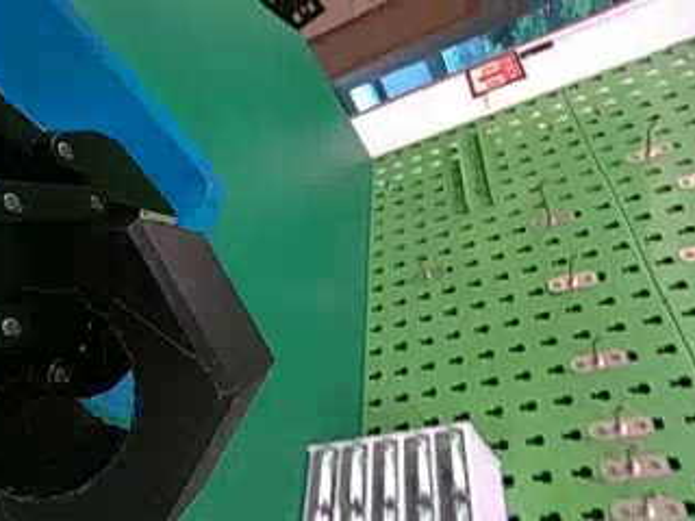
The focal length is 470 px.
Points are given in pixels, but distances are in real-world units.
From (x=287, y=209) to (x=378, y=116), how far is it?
1.00 m

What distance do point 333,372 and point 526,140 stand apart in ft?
2.25

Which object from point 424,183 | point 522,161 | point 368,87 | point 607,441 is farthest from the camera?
point 368,87

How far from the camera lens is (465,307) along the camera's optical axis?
837 mm

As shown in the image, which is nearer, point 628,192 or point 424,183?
point 628,192

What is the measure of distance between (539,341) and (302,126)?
2.001 feet

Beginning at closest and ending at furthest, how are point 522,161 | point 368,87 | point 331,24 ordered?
point 522,161
point 331,24
point 368,87

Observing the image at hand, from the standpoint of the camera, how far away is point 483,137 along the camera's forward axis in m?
1.11

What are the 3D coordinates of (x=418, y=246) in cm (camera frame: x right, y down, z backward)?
(15.0, -3.0, -99.2)

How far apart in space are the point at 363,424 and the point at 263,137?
0.51 m

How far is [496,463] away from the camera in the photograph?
61.4 cm

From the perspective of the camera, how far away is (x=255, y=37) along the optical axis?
35.13 inches

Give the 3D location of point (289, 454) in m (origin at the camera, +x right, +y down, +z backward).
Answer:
(-0.073, 0.248, -0.595)

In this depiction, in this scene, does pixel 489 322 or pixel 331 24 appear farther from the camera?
pixel 331 24

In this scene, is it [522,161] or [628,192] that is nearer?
[628,192]

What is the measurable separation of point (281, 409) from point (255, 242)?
230mm

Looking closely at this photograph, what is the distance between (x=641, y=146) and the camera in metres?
0.88

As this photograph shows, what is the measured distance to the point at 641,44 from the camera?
1.24 metres

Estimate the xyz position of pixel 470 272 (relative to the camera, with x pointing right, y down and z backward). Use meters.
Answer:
(0.233, 0.023, -0.881)

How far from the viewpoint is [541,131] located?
103.8 centimetres

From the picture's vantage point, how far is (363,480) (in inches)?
21.88

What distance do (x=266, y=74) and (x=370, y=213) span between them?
16.18 inches

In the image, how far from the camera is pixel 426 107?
1548 mm
